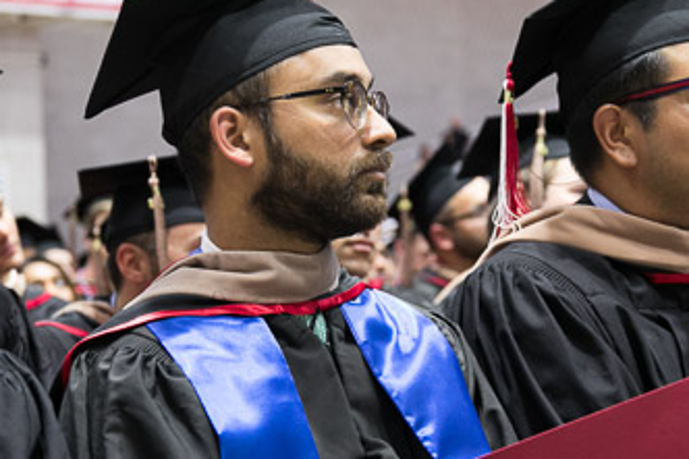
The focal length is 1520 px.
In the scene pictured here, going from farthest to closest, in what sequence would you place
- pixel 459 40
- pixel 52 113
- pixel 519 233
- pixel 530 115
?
pixel 459 40, pixel 52 113, pixel 530 115, pixel 519 233

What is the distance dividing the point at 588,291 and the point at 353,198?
623mm

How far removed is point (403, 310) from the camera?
2.98 meters

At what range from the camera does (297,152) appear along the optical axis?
2.85 meters

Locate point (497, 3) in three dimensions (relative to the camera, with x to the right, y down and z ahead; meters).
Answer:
(2.22, -3.28, 22.15)

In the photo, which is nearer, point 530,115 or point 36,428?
point 36,428

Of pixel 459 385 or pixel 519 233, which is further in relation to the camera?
pixel 519 233

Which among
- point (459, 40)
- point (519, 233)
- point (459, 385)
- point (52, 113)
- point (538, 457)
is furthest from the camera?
point (459, 40)

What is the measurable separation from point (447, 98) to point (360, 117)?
18.9 meters

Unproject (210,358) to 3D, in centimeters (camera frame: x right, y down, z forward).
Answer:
(-24, 23, 267)

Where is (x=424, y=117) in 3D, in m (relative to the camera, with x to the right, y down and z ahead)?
(1.13, -1.57, 21.42)

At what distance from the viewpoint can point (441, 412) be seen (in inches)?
111

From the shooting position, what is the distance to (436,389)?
9.33ft

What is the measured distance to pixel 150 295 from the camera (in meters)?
2.84

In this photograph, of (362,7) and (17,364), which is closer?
(17,364)

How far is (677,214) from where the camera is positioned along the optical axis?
3315 millimetres

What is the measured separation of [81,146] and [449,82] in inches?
226

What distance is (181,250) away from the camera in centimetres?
511

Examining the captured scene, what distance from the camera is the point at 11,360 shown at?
102 inches

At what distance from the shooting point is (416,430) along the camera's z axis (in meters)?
2.78

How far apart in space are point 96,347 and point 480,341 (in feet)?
2.85

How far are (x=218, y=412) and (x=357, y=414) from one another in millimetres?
321

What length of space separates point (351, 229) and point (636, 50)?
84 centimetres
